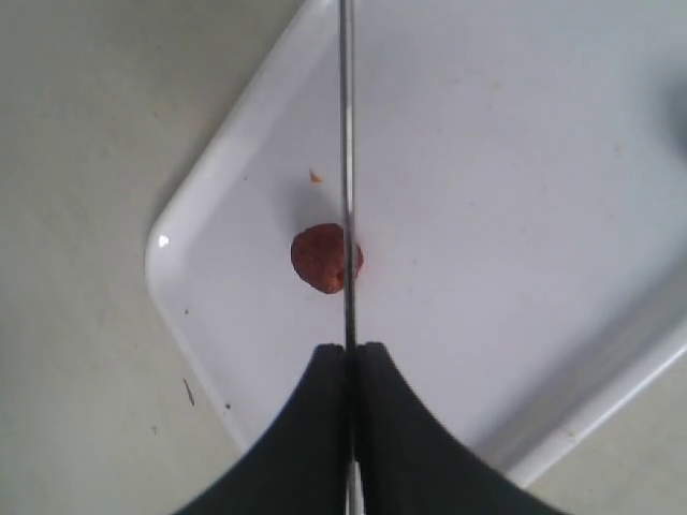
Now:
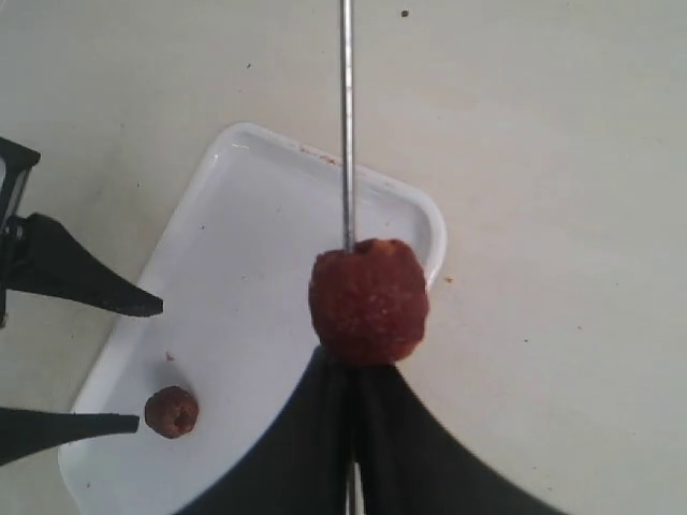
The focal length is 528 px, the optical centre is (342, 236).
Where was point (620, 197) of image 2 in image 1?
out of view
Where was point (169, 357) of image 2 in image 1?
[313, 177]
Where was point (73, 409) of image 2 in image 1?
[167, 212]
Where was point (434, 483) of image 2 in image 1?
on the gripper
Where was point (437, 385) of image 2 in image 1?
out of view
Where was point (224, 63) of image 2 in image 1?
out of view
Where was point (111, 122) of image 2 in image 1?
out of view
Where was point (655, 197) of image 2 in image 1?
out of view
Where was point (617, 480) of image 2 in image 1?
out of view
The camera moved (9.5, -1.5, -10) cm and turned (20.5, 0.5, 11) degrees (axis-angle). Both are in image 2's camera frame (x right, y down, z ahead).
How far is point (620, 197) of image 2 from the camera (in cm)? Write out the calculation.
Same point in image 1: out of view, so can't triangulate
Estimated depth ~ 20.9 cm
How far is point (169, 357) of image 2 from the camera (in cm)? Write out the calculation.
Same point in image 1: (313, 177)
Lens distortion: small
With the camera's turn undone = (313, 177) rotated by (-20.5, -0.5, -11) degrees = (315, 375)
Disparity in x = 315 - 169 = 146 px
Pixels from centre = 315 - 342 = -27 px
Depth = (focal length * move right - pixels from centre * move ahead) / disparity = (528 * 9.5 - (-27) * (-10)) / 146 = (5016 - 270) / 146 = 4746 / 146 = 32.5 cm
